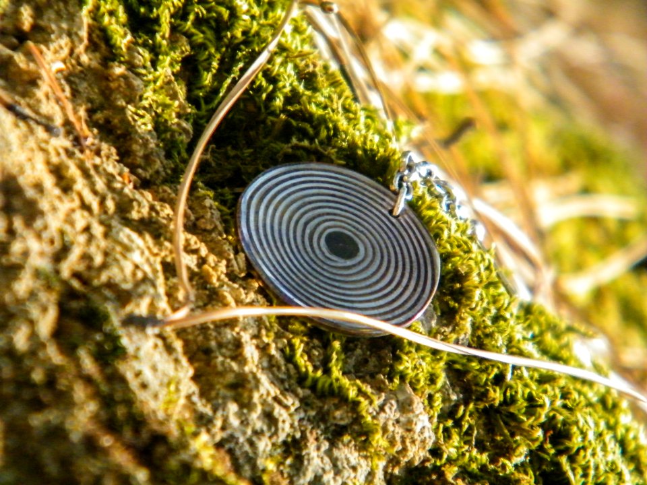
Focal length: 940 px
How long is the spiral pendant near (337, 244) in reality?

About 29 mm, I think.

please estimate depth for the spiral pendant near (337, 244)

It's 128 mm away.

